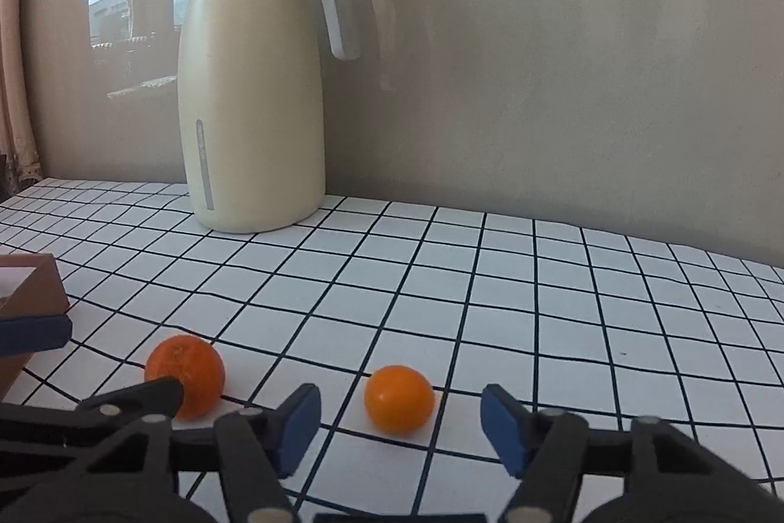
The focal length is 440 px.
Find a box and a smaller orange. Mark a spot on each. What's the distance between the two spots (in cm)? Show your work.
Box: pixel (41, 290), depth ≈ 23.0 cm
Smaller orange: pixel (399, 399), depth ≈ 18.4 cm
Offset in the image plane ≈ 25.2 cm
Depth offset = 23.0 - 18.4 = 4.6 cm
Total distance = √(offset in the image plane² + depth offset²) = √(25.2² + 4.6²) = 25.6 cm
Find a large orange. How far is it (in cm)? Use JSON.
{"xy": [191, 367], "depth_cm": 18.5}
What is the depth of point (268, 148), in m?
0.328
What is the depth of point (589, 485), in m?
0.164
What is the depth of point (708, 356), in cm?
23.8
